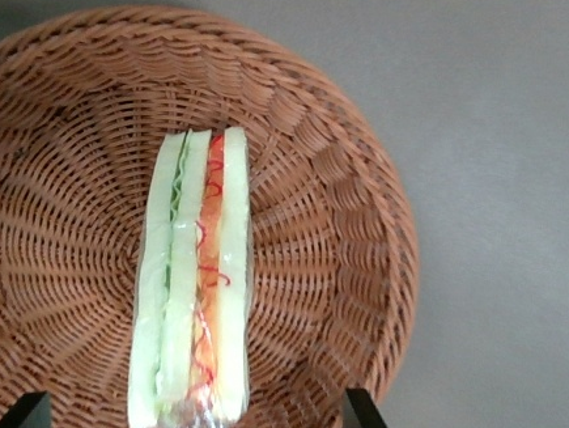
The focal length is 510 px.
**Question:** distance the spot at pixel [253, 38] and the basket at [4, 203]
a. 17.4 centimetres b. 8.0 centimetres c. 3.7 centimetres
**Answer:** a.

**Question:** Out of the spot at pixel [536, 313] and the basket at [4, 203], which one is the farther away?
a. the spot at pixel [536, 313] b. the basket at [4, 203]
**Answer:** a.

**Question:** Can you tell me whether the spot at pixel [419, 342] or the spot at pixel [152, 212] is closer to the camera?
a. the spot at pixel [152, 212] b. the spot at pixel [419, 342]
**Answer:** a.

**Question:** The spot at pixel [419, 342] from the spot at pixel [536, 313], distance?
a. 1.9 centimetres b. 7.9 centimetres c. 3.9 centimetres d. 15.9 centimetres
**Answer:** b.

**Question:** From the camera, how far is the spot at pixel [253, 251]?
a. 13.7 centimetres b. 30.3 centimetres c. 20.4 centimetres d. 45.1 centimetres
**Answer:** b.

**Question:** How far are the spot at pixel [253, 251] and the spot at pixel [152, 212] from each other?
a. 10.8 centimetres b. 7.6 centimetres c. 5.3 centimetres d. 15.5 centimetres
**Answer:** b.

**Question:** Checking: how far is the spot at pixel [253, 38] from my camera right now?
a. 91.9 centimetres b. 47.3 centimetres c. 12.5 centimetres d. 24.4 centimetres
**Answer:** d.

